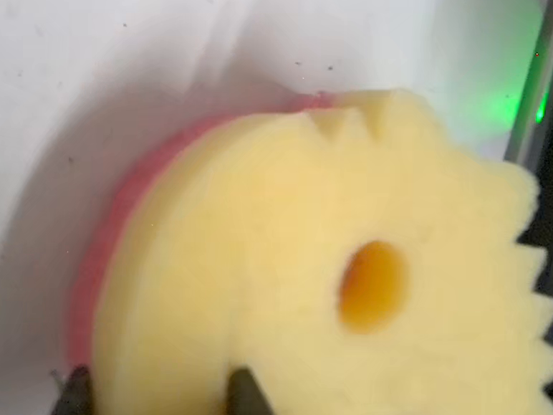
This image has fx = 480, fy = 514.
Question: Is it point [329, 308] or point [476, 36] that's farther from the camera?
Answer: point [476, 36]

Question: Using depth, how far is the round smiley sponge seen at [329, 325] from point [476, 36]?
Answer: approximately 11 centimetres

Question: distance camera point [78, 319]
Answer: approximately 11 centimetres

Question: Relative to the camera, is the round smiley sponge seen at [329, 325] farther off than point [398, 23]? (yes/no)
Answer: no

